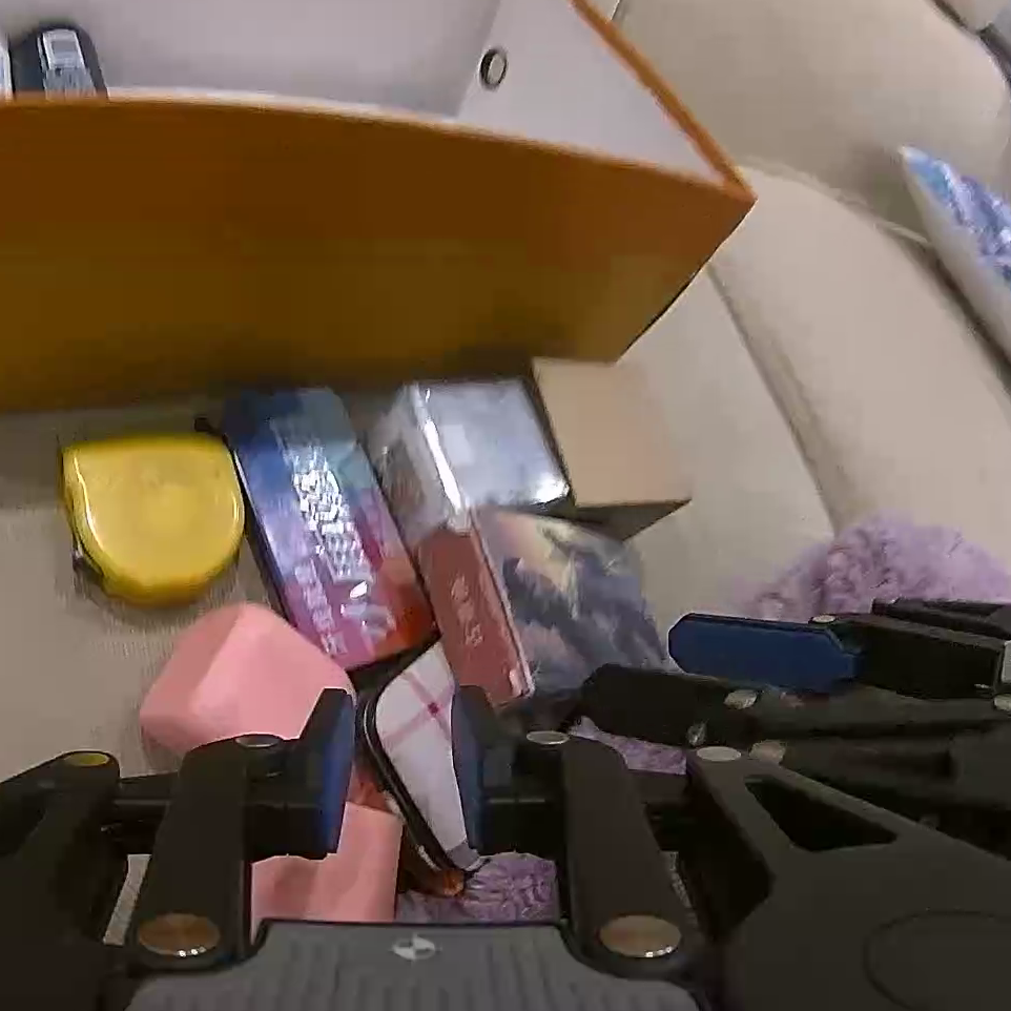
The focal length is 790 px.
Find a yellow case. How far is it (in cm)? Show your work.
Position in the image: (155, 518)
Edge pixels: (146, 434), (164, 608)
Size in the image = sqrt((164 - 146)^2 + (608 - 434)^2) = 175 px
Physical size ≈ 5.1 cm
Distance = focal length * physical size / size in the image = 790 * 5.1 / 175 = 23.0 cm
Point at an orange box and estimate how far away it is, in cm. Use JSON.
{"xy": [221, 261], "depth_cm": 20.1}
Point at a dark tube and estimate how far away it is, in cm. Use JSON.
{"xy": [58, 61], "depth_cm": 26.7}
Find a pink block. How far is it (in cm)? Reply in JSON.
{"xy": [242, 692], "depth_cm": 19.6}
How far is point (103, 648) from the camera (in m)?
0.209
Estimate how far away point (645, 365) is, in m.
0.372
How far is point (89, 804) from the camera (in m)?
0.082
